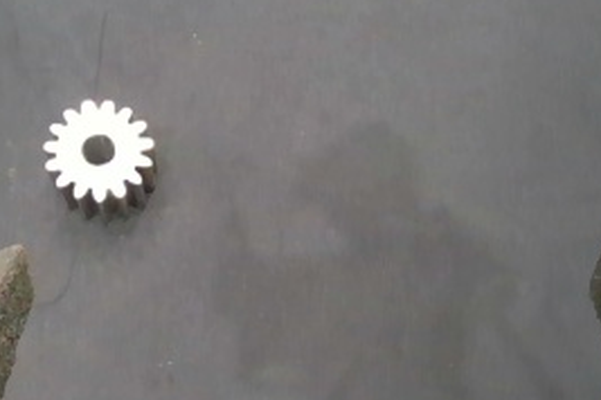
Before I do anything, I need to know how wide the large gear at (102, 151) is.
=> 4.7 cm
